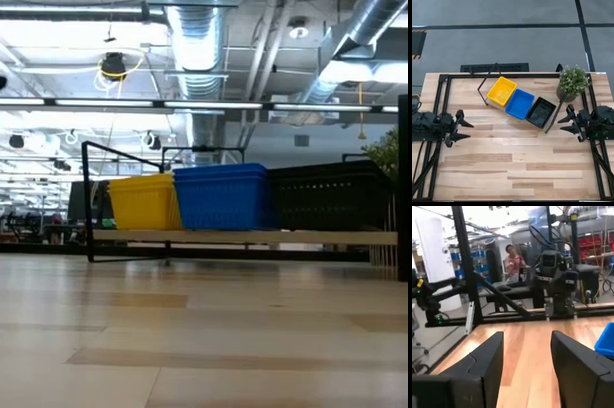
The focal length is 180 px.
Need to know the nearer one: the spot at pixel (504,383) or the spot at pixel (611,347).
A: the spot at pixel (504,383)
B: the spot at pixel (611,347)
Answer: B
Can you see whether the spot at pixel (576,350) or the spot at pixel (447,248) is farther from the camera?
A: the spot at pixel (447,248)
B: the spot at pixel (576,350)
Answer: A
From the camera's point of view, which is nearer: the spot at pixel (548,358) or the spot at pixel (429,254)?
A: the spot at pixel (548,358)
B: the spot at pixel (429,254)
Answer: A
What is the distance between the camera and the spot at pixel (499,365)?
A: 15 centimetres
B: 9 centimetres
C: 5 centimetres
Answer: B
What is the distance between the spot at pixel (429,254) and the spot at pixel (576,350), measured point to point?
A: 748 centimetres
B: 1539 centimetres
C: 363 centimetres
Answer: C
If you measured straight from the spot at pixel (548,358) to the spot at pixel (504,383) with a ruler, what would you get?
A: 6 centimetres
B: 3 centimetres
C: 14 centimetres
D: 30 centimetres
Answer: C
